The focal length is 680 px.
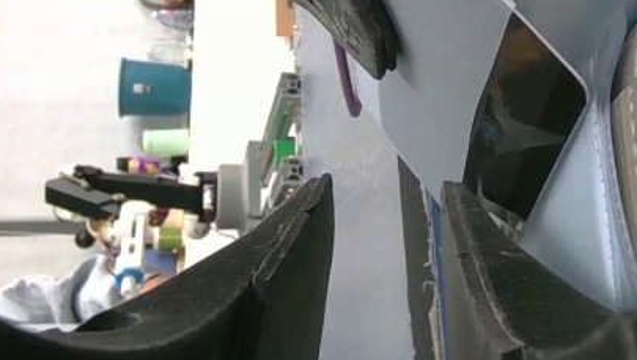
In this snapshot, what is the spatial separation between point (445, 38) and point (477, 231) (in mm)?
38

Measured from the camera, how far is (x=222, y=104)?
9.546 feet

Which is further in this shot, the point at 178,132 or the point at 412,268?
the point at 178,132

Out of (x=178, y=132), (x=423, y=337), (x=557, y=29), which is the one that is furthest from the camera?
(x=178, y=132)

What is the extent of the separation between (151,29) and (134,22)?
3.08 inches

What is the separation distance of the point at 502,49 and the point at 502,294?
0.044 meters

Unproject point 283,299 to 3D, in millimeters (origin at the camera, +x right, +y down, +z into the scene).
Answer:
(-4, 17, 99)

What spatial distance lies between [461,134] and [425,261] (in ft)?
0.923

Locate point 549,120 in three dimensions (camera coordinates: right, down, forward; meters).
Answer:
(0.039, -0.010, 0.112)

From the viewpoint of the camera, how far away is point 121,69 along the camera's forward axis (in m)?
2.896

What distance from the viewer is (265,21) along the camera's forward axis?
10.037ft

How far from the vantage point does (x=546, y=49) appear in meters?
0.101

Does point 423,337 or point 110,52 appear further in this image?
point 110,52

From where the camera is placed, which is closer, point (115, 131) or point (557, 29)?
point (557, 29)

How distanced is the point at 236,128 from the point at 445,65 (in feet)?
9.124

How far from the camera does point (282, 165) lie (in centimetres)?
88.4

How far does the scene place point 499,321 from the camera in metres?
0.072

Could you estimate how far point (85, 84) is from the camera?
3013mm

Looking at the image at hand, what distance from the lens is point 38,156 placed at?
2.931 metres

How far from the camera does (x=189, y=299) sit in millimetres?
86

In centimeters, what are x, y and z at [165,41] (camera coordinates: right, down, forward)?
(-67.0, -62.0, 310.3)

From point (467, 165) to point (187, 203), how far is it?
106.4cm

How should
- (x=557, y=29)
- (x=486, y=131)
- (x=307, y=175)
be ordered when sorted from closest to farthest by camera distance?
(x=557, y=29) → (x=486, y=131) → (x=307, y=175)
